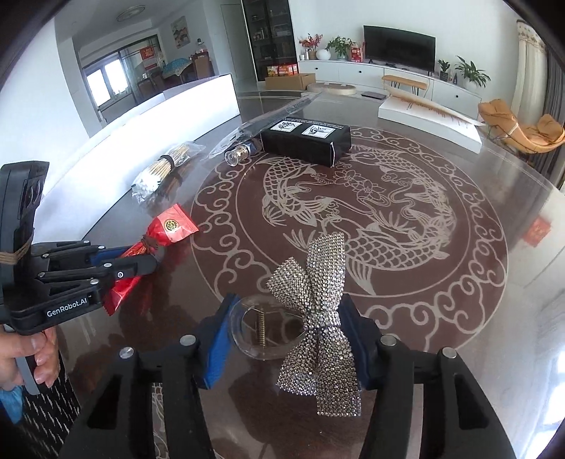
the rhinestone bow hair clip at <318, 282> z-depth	0.111 m.
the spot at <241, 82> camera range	3.414 m.
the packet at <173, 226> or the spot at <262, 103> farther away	The spot at <262, 103>.
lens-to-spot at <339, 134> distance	0.222 m.
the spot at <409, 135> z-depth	0.281 m.
